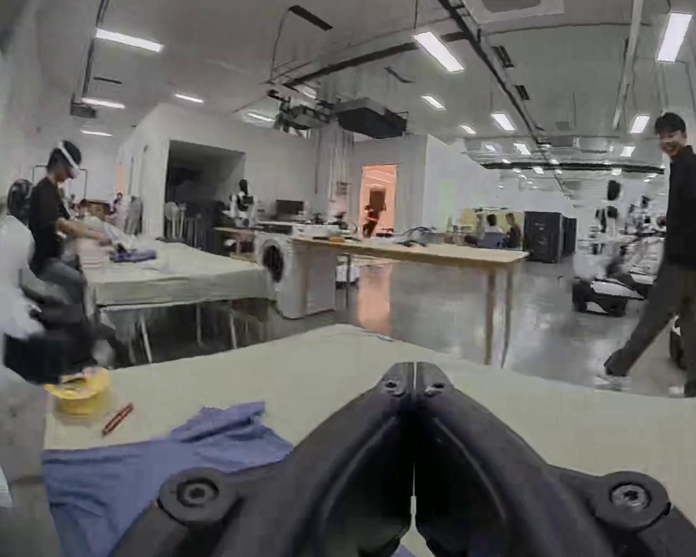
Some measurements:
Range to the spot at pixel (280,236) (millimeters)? 2749 mm
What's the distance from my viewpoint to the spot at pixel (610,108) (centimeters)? 535.2 cm
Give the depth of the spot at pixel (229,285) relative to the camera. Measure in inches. 73.7 in
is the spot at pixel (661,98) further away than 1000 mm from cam Yes
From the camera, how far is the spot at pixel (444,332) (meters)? 2.679 m
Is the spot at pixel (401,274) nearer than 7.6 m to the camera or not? Yes
